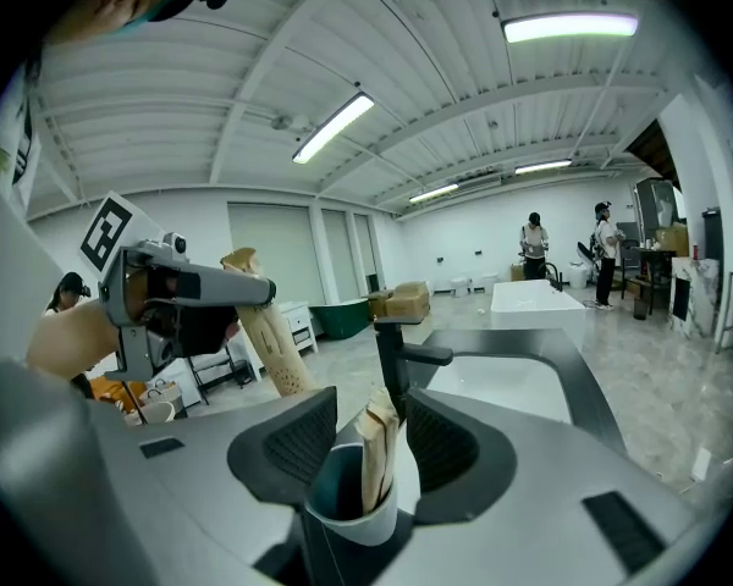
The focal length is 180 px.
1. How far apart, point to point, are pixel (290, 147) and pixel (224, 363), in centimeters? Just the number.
315
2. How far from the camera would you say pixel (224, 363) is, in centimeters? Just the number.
195
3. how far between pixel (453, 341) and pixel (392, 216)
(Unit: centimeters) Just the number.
574
